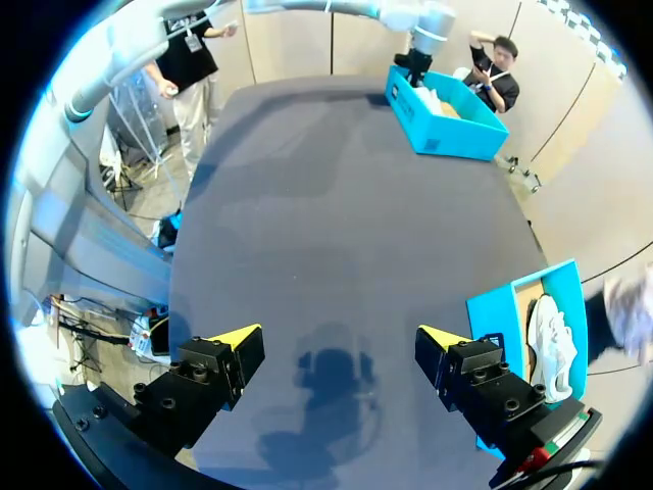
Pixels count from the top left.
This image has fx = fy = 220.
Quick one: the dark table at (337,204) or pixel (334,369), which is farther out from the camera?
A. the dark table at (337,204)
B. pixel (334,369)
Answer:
A
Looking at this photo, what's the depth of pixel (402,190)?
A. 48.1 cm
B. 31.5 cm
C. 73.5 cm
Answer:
A
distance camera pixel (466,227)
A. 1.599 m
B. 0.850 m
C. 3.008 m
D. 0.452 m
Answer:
D
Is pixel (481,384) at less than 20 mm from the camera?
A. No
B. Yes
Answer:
A
